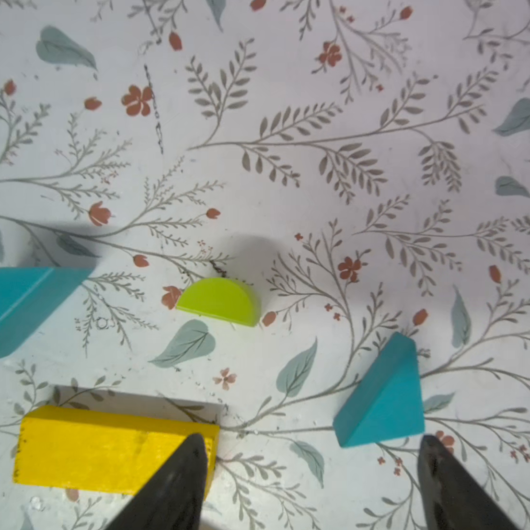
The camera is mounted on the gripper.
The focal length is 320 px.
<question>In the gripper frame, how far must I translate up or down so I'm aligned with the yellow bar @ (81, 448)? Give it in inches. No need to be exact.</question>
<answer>2 inches down</answer>
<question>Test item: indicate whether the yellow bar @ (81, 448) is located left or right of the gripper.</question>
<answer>left</answer>
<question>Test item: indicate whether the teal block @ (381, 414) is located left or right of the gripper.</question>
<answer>right</answer>
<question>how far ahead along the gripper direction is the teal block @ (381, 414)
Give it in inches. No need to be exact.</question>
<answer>about 2 inches</answer>
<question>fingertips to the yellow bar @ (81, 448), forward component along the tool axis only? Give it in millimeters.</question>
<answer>about 39 millimeters</answer>
